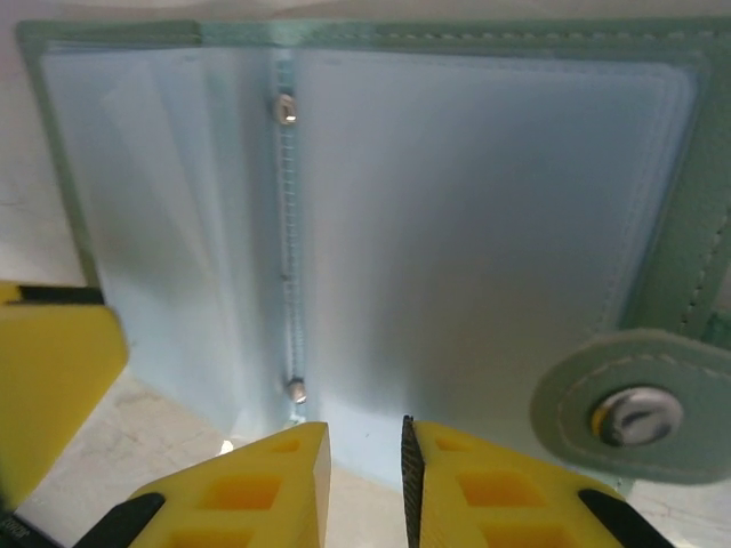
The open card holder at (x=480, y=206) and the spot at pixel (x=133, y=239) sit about nine centimetres from each other.
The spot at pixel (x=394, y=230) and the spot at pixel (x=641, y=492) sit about seven centimetres from each other.
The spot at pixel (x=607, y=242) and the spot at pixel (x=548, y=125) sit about two centimetres from each other.
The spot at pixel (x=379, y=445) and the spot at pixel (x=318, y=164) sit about seven centimetres from each other.
